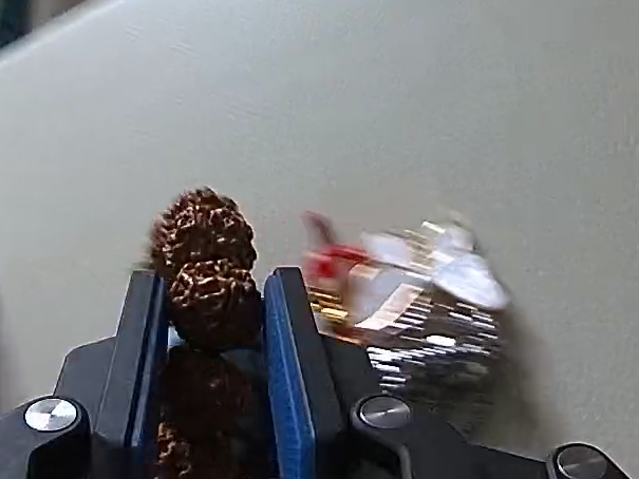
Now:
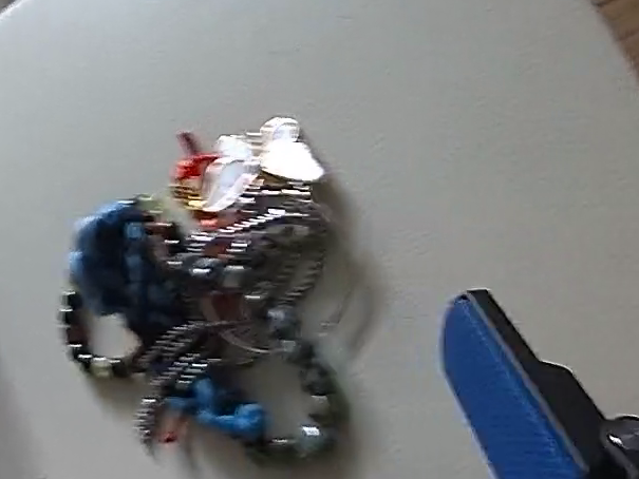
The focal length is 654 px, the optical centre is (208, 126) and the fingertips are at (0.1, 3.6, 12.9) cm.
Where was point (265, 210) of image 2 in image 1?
[430, 336]
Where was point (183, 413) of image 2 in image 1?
out of view
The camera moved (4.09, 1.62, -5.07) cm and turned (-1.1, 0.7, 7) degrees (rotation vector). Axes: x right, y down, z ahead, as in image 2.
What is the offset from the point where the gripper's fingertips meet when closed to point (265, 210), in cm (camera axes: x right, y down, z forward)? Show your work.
Match in image 1: (430, 336)
Lens distortion: too large to triangulate
Depth: about 20.1 cm
Right of the camera = (x - centre x) * depth / focal length = (265 - 208) * 20.1 / 654 = 1.8 cm
Down from the camera = (y - centre y) * depth / focal length = (210 - 126) * 20.1 / 654 = 2.6 cm
Offset = (right, down, depth) - fingertips = (1.8, 2.6, 20.1) - (0.1, 3.6, 12.9) = (1.7, -1.0, 7.2) cm
Is that point where the fingertips would close? no
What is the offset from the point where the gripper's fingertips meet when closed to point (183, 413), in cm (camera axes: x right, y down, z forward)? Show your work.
Match in image 1: out of view, so can't triangulate
Depth: about 18.9 cm
Right of the camera: about -0.8 cm
Down from the camera: about 8.9 cm
Offset = (right, down, depth) - fingertips = (-0.8, 8.9, 18.9) - (0.1, 3.6, 12.9) = (-0.9, 5.3, 6.0) cm
Is that point where the fingertips would close? no
